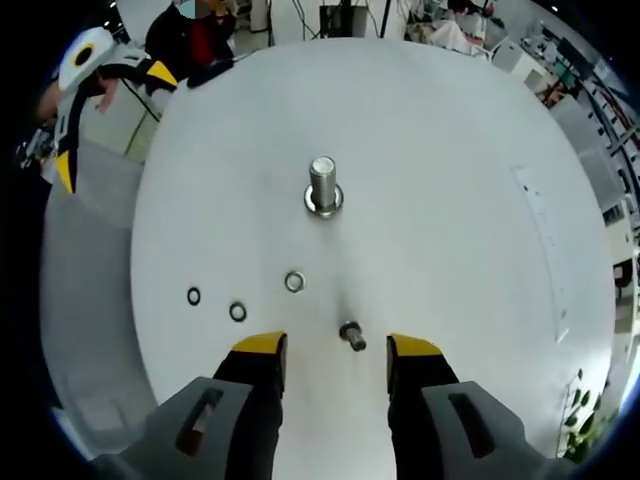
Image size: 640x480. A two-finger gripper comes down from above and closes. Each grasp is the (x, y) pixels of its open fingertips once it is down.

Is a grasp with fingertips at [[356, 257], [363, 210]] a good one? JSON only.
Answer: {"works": false, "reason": "misses"}

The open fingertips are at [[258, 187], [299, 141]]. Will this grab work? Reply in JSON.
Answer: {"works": false, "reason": "misses"}

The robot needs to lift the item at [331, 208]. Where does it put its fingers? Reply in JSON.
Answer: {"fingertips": [[293, 211], [349, 166]]}

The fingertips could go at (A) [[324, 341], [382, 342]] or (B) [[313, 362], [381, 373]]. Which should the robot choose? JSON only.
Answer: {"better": "A", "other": "misses"}

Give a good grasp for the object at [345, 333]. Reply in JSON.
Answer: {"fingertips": [[336, 348], [371, 326]]}

